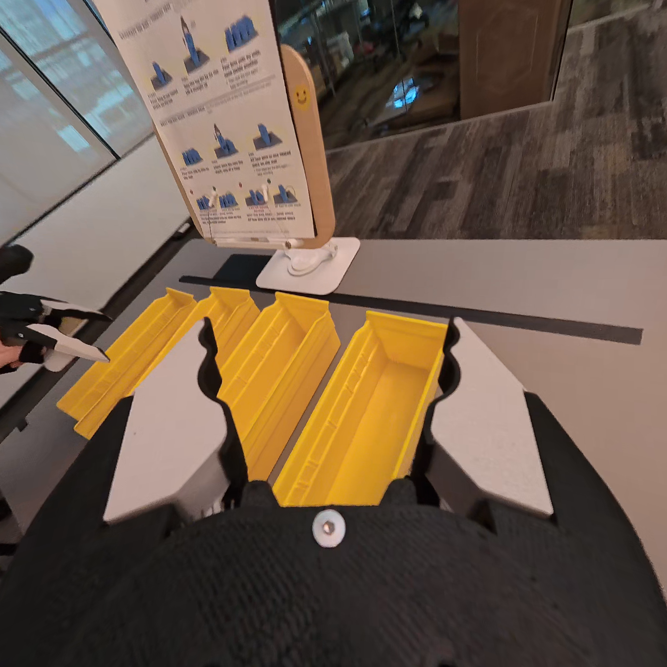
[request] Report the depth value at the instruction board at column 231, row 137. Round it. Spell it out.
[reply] forty-one centimetres
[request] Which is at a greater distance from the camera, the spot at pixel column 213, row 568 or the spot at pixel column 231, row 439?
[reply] the spot at pixel column 231, row 439
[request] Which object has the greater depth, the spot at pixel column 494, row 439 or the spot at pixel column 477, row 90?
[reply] the spot at pixel column 477, row 90
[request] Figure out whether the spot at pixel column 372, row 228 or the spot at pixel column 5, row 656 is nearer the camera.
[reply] the spot at pixel column 5, row 656
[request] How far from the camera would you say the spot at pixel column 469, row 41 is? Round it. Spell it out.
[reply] one hundred eighty-four centimetres
